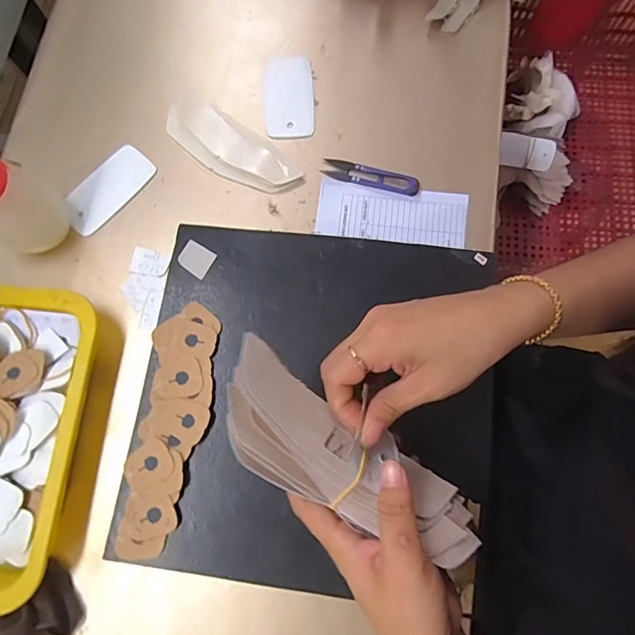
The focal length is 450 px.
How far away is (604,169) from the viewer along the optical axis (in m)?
0.839

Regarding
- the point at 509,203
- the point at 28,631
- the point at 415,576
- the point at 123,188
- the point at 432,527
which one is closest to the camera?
the point at 415,576

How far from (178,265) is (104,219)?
0.353ft

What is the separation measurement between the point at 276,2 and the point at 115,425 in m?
0.494

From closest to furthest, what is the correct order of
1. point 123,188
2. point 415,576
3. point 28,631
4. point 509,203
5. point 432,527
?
1. point 415,576
2. point 432,527
3. point 28,631
4. point 123,188
5. point 509,203

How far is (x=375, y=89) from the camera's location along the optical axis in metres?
0.492

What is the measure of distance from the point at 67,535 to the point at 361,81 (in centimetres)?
53.2

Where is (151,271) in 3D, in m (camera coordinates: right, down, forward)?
(-0.164, -0.045, 0.441)

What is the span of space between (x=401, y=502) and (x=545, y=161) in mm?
712

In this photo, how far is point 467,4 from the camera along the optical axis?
1.643 ft

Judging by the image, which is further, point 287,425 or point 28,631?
point 28,631

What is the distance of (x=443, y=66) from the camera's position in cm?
50.1

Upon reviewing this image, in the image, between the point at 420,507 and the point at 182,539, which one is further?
the point at 182,539

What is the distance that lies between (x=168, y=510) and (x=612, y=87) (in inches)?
42.24

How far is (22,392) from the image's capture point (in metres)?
0.387

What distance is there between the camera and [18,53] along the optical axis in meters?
0.797

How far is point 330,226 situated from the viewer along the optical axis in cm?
45.2

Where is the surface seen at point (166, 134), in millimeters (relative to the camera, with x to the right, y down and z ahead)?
(-161, -195, 477)

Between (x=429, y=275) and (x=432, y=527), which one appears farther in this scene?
(x=429, y=275)

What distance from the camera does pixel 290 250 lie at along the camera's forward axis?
42.4 centimetres

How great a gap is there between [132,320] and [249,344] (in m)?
0.201

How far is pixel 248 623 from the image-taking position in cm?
36.7

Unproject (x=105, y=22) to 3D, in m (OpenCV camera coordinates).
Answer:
(-0.241, -0.335, 0.508)
